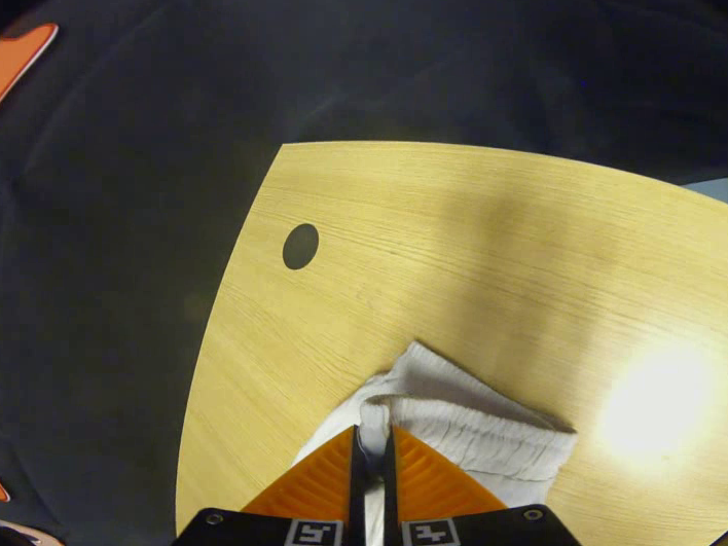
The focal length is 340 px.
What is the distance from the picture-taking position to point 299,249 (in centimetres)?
33.3

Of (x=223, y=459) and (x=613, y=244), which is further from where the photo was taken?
(x=223, y=459)

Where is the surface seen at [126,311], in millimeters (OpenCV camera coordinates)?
(-260, 43, 291)

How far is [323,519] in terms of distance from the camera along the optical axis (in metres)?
0.07

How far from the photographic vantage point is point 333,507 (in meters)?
0.07

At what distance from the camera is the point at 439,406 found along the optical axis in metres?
0.17

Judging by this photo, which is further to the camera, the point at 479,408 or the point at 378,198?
the point at 378,198

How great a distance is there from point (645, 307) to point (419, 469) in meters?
0.17

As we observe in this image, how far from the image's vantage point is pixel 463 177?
24.8cm

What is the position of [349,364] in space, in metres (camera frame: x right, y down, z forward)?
(-0.012, 0.084, 0.257)

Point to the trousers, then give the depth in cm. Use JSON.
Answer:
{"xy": [473, 427], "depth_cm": 16.4}

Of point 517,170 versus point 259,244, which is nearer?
point 517,170

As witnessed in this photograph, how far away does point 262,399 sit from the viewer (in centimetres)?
30.4

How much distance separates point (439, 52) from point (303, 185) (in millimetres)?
290

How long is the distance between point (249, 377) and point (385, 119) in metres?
0.43

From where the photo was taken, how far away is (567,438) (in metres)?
0.14

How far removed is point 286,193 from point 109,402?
0.37 metres

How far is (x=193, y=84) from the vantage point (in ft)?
0.88
